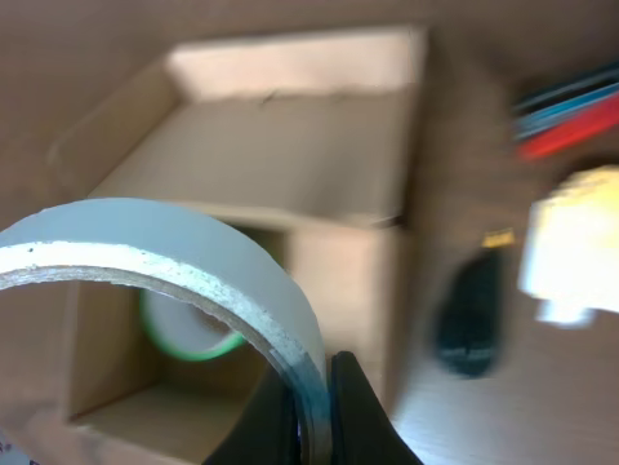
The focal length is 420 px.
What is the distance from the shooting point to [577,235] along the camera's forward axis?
9.69 inches

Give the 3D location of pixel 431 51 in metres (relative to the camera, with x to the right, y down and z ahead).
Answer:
(0.088, -0.131, 0.299)

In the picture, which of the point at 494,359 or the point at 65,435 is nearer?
the point at 494,359

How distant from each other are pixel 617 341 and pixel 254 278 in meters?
0.27

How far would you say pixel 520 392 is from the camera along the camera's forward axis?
0.878ft

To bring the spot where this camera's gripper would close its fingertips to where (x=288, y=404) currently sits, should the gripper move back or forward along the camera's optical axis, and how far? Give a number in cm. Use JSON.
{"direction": "back", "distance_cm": 2.0}

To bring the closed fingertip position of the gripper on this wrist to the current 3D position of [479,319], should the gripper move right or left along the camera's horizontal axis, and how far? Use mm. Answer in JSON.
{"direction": "right", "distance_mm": 106}

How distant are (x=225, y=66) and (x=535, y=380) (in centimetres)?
31.5

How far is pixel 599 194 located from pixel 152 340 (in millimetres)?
323

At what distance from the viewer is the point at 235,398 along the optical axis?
31.9 centimetres

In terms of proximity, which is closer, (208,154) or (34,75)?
(208,154)

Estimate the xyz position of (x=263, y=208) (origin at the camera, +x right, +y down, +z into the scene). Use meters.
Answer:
(-0.025, -0.013, 0.230)

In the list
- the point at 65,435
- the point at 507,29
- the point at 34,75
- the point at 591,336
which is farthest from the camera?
the point at 34,75

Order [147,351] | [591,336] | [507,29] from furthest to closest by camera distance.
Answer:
[147,351] > [507,29] > [591,336]

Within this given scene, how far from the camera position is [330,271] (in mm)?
314

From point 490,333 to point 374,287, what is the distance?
8.3 centimetres

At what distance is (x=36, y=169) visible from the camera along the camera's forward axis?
1.372 ft

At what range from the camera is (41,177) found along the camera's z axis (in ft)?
1.36

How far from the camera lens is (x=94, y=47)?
0.40m

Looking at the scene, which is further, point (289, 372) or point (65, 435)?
point (65, 435)

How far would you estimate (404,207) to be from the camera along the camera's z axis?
0.979 feet

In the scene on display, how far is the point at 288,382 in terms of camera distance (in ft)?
0.26

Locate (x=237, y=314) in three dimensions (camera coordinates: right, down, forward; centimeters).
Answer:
(-1.2, 1.4, 7.0)

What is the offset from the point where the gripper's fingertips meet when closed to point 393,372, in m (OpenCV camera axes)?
(0.057, 0.065, 0.200)

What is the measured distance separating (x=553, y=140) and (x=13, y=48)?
51.3 centimetres

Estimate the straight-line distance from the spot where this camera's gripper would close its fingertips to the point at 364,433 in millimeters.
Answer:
33

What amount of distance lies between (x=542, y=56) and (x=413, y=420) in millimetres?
263
